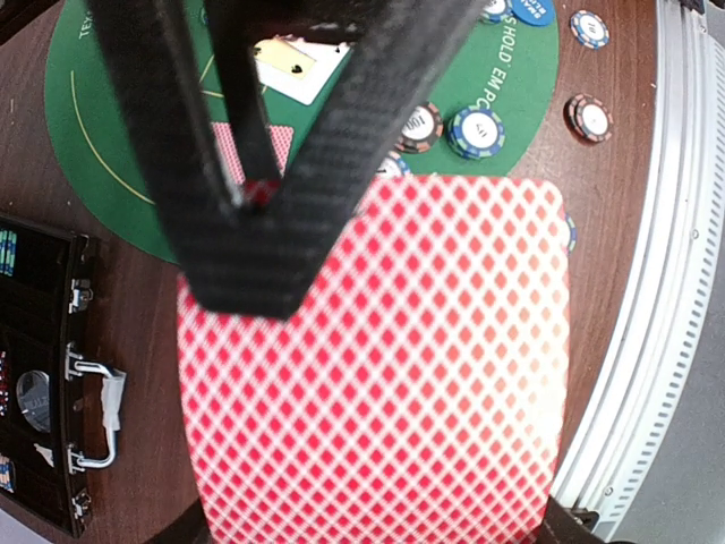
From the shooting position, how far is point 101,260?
0.842 ft

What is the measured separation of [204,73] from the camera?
0.249m

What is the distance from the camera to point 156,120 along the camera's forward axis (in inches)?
1.47

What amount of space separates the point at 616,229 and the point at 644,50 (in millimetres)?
206

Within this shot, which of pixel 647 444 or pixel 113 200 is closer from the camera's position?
pixel 113 200

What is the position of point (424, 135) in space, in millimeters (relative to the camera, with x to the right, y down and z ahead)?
(37, -106, 258)

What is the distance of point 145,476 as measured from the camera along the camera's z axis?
0.272 m

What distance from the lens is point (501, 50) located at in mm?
264

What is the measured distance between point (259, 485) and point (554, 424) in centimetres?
5.1

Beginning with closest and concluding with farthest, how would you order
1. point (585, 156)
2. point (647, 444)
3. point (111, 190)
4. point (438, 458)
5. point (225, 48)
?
point (438, 458), point (225, 48), point (111, 190), point (585, 156), point (647, 444)

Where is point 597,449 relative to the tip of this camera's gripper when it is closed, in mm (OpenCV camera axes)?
(215, 106, 205)

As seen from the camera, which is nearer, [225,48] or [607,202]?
[225,48]

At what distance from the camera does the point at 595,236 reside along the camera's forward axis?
283mm

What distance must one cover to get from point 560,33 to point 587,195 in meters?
0.155

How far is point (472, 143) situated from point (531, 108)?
0.237ft

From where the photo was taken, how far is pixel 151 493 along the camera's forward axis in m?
0.274

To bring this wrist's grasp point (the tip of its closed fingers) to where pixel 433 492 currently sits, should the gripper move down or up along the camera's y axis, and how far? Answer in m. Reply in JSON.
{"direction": "up", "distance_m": 0.018}

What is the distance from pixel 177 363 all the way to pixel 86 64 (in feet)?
0.926

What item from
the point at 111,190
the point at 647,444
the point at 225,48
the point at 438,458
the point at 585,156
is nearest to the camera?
the point at 438,458

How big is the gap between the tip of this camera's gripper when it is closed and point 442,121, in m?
0.244

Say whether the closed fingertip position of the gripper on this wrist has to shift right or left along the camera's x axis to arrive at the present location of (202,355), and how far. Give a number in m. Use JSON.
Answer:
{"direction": "left", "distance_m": 0.027}

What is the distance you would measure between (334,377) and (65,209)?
0.332 meters

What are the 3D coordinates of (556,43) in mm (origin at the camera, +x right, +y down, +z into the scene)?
(164, -213, 266)

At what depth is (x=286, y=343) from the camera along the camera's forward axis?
2.14 inches

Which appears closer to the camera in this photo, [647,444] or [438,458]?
[438,458]

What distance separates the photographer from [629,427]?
29.8 cm

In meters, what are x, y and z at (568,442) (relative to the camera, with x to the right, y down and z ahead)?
(0.179, 0.145, 0.296)
